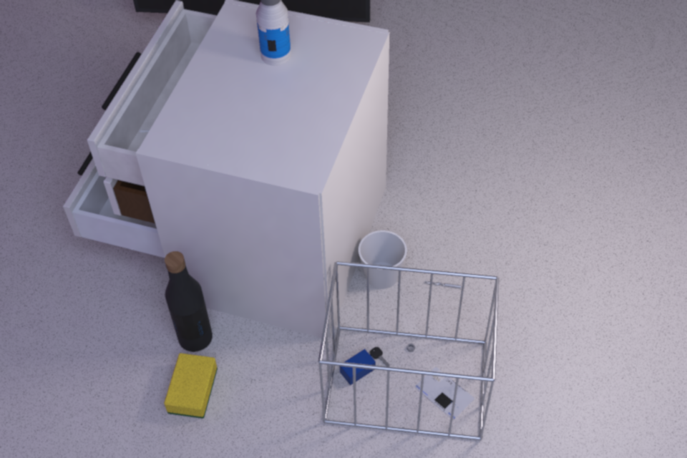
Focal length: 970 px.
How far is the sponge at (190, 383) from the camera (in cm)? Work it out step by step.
Actual size ≈ 10.1 cm
Endpoints: (182, 415), (198, 356)
Size in pixels = √((198 - 182)² + (415 - 356)²) = 61 px
Depth = focal length × actual size / size in pixels = 970 × 10.1 / 61 = 160.6 cm
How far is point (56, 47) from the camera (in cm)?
213.4
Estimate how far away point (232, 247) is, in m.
1.53
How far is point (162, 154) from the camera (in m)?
1.41
